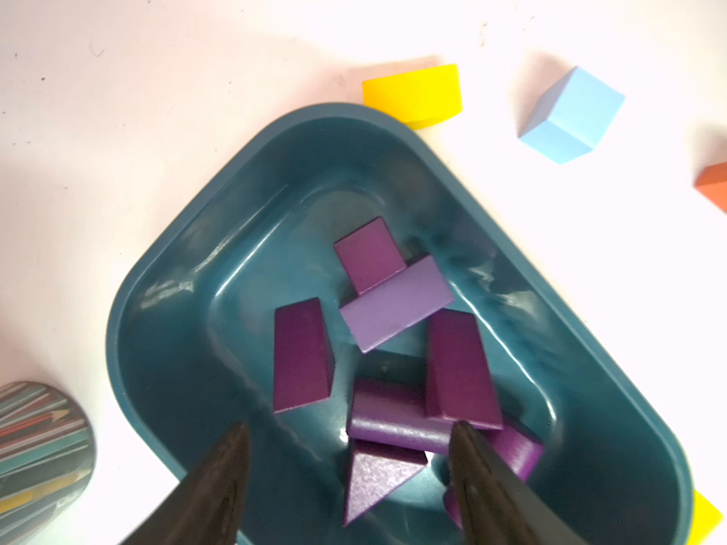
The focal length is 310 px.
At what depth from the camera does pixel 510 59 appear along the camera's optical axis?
0.183 m

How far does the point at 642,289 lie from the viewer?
19.5cm

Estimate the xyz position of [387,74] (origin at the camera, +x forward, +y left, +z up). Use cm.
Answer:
(18.1, -1.4, 11.0)

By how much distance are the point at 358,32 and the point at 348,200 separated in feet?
0.306

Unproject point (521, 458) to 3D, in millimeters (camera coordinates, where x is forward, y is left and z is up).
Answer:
(168, -84, -92)

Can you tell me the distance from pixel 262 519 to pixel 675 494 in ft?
0.604

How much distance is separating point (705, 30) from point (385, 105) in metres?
0.197

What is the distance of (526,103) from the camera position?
0.185m

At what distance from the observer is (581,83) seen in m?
0.157

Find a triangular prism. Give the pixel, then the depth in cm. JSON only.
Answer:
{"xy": [375, 482], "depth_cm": 17.0}

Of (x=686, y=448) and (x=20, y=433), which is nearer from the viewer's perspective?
(x=20, y=433)

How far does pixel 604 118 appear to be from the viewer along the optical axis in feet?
0.520

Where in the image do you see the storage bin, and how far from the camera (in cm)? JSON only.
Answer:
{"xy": [165, 349], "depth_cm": 15.3}

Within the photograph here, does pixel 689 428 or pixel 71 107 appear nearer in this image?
pixel 71 107

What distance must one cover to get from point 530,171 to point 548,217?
1.10 inches

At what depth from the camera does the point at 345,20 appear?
0.584ft

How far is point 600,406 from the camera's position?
158 millimetres

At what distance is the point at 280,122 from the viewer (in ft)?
0.390

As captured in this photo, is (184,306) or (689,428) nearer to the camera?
(184,306)
